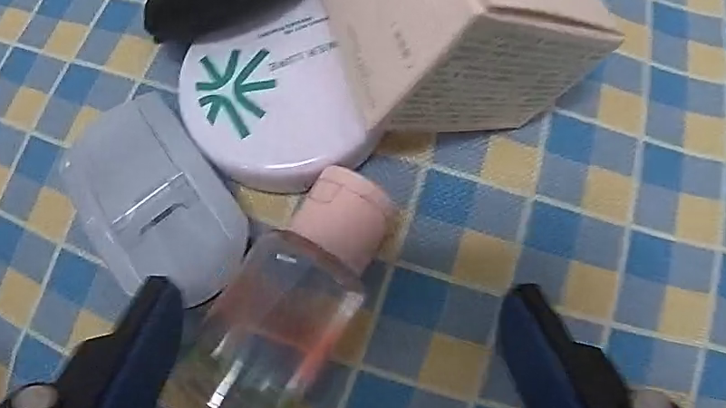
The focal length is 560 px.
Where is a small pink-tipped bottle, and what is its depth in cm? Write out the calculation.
Pixel: (265, 339)
Edges: (241, 267), (343, 329)
Size in pixels = sqrt((343 - 241)^2 + (329 - 267)^2) = 119 px
Physical size ≈ 2.7 cm
Distance from the camera = focal length * physical size / size in pixels = 560 * 2.7 / 119 = 12.7 cm
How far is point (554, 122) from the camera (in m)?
0.147
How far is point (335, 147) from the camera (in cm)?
13.2
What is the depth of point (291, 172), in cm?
13.1
